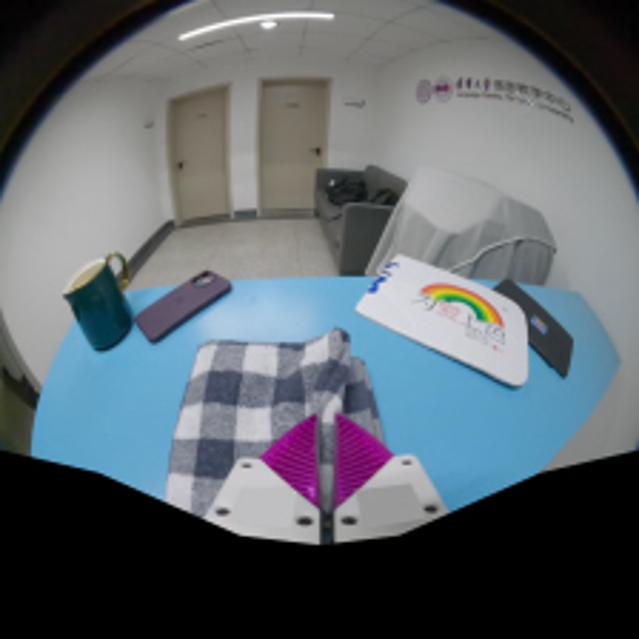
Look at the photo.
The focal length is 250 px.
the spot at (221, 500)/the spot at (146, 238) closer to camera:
The spot at (221, 500)
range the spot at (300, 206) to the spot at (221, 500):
382cm
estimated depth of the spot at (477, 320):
35cm
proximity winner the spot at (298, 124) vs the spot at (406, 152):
The spot at (406, 152)
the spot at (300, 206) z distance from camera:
346cm
